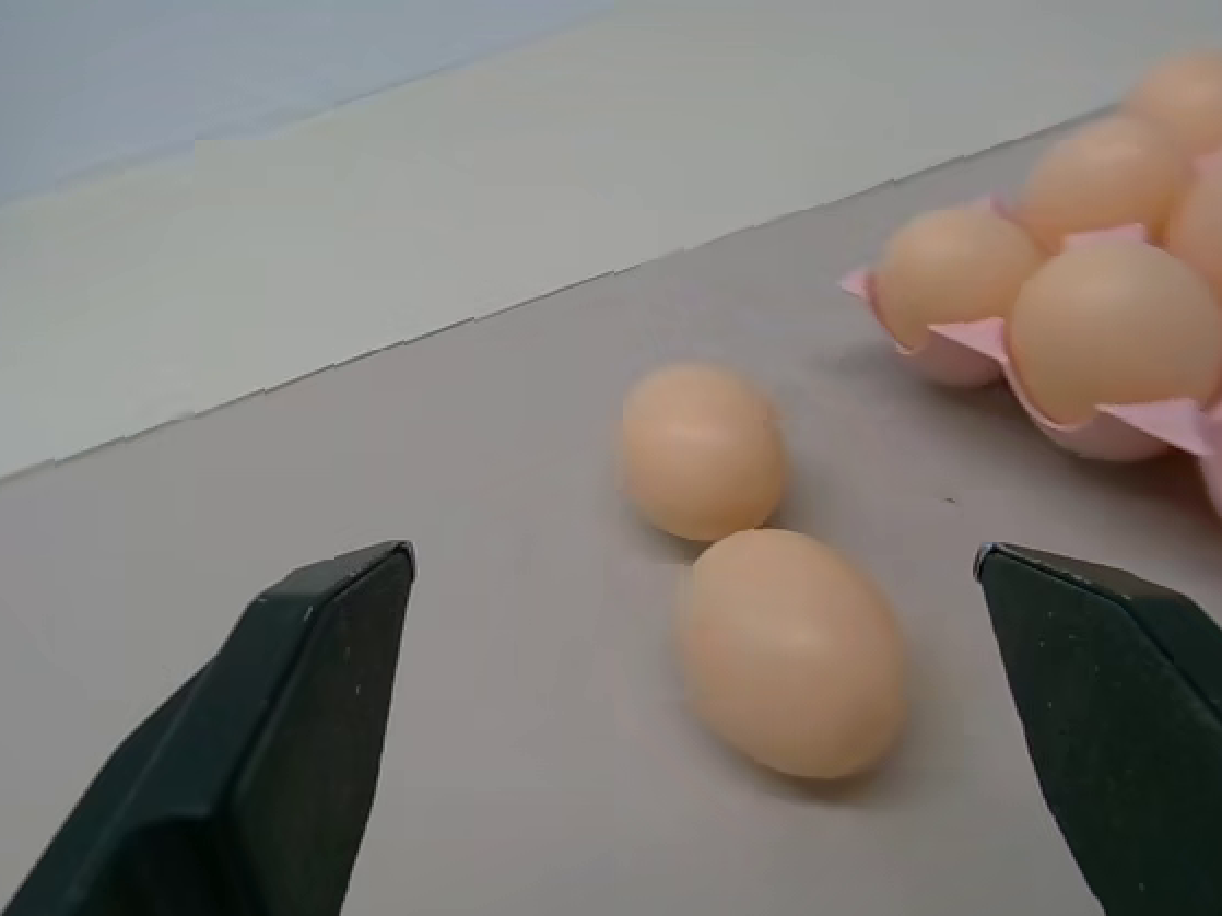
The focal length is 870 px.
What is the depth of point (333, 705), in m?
0.076
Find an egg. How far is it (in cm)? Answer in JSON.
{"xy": [792, 646], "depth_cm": 14.2}
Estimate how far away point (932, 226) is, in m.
0.208
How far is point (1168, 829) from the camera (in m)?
0.069
